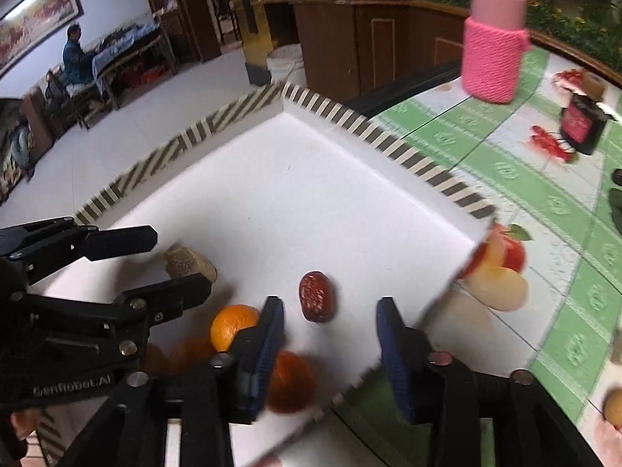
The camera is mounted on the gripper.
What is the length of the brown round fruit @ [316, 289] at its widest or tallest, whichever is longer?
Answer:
1.1 inches
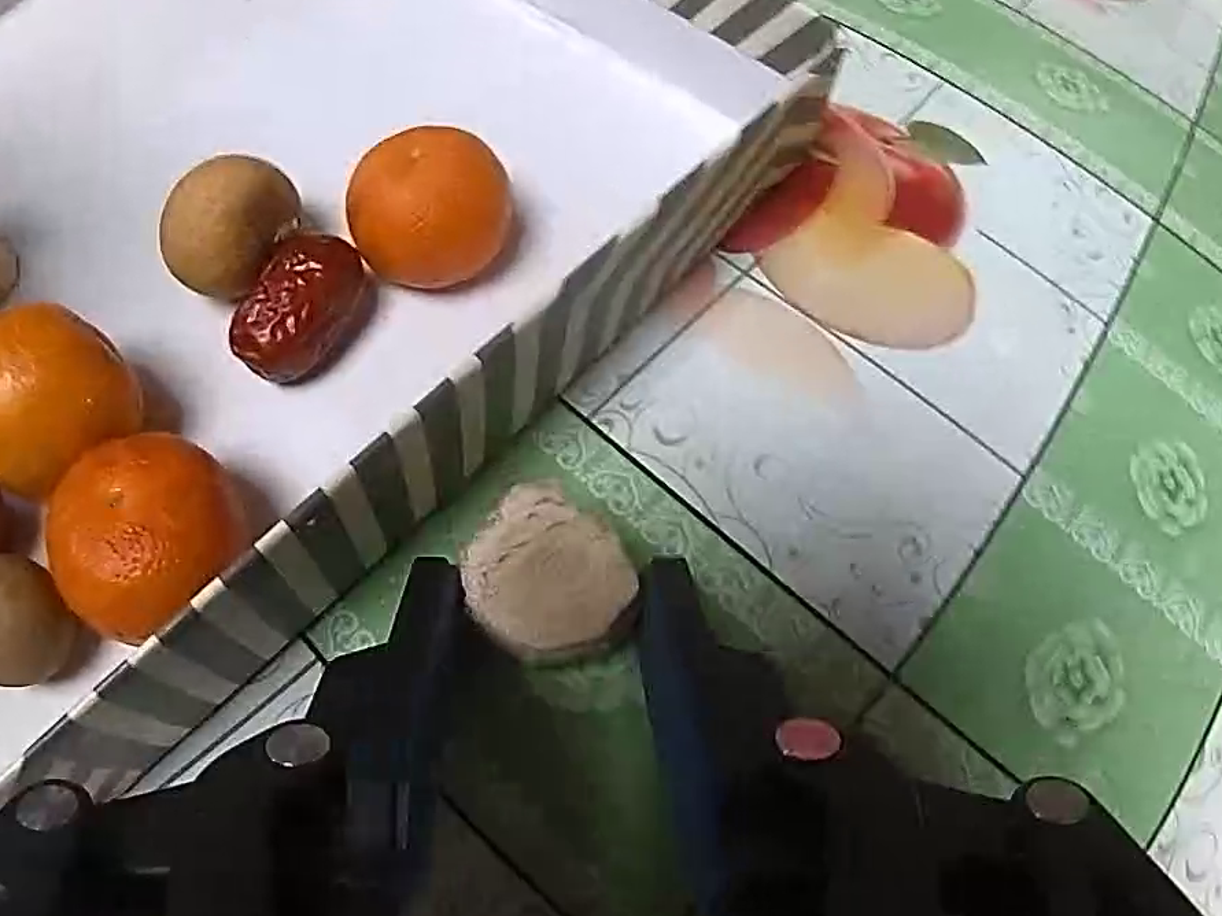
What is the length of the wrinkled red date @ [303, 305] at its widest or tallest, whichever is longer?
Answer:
1.1 inches
